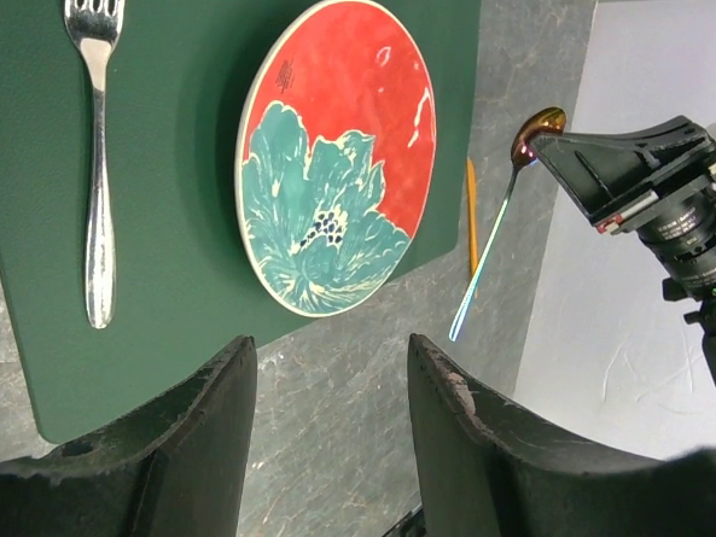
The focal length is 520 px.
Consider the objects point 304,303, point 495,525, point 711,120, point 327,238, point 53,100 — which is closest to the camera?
point 495,525

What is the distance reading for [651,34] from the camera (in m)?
0.781

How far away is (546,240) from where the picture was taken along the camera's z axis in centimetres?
89.1

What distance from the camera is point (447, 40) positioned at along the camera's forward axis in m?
0.479

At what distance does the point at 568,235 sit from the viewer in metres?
0.886

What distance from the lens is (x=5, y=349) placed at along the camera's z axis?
23.7 cm

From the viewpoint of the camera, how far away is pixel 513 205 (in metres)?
0.716

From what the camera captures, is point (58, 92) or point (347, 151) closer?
point (58, 92)

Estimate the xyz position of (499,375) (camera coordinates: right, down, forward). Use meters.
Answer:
(0.227, 0.174, 0.850)

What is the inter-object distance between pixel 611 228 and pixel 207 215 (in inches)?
12.32

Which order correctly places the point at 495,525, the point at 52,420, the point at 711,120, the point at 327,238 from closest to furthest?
1. the point at 495,525
2. the point at 52,420
3. the point at 327,238
4. the point at 711,120

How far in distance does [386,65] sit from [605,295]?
65.1 centimetres

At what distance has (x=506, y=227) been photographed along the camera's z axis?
71.5 centimetres

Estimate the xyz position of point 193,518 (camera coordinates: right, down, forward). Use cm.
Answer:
(-2.6, 3.9, 8.0)

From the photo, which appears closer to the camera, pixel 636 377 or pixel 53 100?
pixel 53 100

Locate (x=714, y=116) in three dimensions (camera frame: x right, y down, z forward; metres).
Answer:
(0.500, -0.214, 0.751)

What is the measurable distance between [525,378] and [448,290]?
17.24 inches

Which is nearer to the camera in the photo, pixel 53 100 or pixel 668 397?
pixel 53 100

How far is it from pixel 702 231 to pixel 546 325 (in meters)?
0.524

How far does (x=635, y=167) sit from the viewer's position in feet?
1.370

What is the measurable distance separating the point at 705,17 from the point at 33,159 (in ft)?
2.828

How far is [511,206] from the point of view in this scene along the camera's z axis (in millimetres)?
711

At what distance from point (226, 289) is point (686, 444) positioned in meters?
0.819
